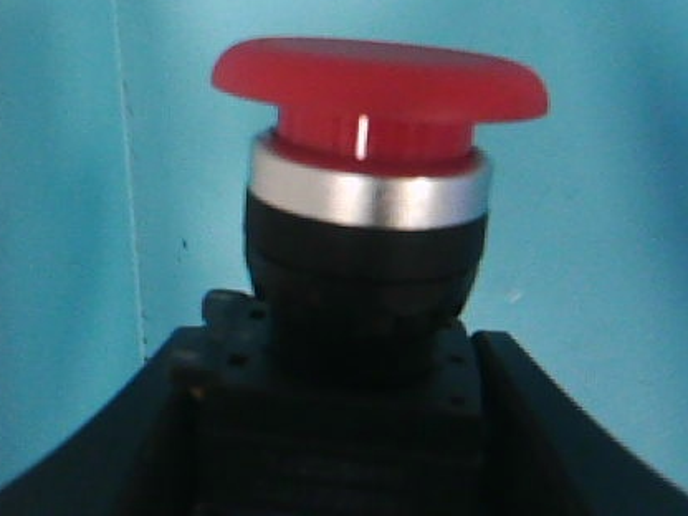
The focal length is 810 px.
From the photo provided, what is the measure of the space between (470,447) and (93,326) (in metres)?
0.145

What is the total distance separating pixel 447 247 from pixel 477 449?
2.3cm

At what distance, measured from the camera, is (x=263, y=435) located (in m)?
0.094

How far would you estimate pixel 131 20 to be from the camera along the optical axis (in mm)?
249

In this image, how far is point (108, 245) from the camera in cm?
22.8

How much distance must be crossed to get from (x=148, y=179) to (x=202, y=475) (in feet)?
0.528

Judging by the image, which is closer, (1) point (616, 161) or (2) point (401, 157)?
(2) point (401, 157)

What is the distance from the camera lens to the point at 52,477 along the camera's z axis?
3.04 inches

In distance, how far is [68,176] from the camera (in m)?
0.211

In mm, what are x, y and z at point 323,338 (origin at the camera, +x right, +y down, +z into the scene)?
(-2, 9, 95)

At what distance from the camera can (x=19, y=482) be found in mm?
77

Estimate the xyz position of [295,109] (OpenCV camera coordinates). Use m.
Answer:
(-0.006, -0.017, 0.094)

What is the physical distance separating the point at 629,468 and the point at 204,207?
0.585ft

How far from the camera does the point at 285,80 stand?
0.091 metres

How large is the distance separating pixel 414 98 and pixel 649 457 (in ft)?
0.623

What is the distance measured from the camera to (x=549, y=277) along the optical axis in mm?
245

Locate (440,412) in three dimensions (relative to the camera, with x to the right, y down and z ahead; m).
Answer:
(0.011, 0.017, 0.092)

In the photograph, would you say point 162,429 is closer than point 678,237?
Yes

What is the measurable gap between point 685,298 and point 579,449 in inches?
7.02

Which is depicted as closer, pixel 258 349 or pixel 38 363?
pixel 258 349

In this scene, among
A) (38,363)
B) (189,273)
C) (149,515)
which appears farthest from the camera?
(189,273)

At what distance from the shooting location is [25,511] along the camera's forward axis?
0.071 meters

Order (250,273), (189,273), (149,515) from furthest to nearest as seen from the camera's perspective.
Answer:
(189,273) → (250,273) → (149,515)
